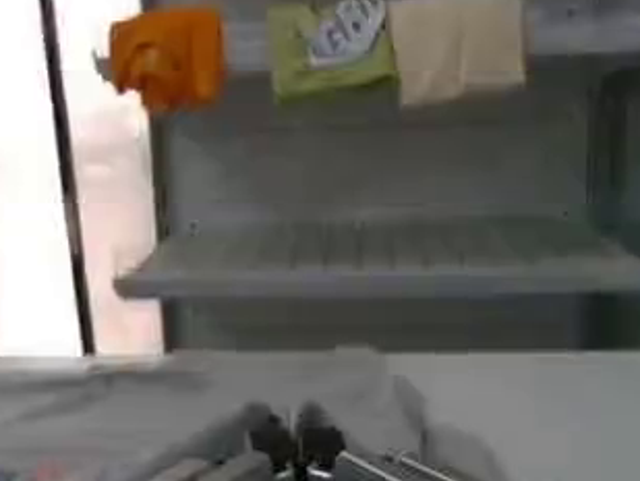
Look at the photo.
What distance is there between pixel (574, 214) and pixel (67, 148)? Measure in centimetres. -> 100.7 centimetres
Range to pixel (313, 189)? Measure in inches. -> 58.8 inches
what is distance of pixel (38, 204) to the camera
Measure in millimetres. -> 1796 millimetres
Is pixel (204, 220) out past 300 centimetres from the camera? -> Nope
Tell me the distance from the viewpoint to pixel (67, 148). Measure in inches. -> 41.0 inches
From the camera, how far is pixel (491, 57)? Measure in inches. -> 41.9 inches
